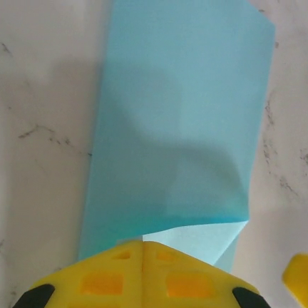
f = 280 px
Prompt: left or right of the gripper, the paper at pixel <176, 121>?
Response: I'd say right.

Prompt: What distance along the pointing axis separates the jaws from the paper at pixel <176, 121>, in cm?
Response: 4.1cm more.

